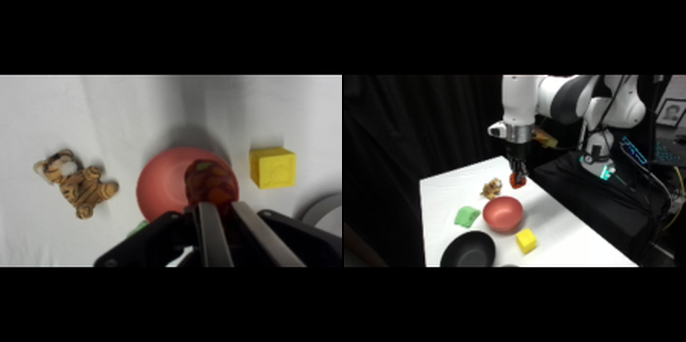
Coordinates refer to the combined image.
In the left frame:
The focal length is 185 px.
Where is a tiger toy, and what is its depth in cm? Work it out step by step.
Position in the image: (77, 184)
Opposite edges: (55, 154), (99, 202)
Apparent span = √((99 − 55)² + (202 − 154)²) = 65 px
Real span ≈ 12.1 cm
Distance = focal length × real span / apparent span = 185 × 12.1 / 65 = 34.4 cm
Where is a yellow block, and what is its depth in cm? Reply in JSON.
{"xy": [272, 167], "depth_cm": 30.1}
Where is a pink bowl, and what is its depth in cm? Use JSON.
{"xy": [164, 186], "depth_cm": 36.8}
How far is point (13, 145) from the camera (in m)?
0.373
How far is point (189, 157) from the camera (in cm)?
34.1
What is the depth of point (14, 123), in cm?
35.8
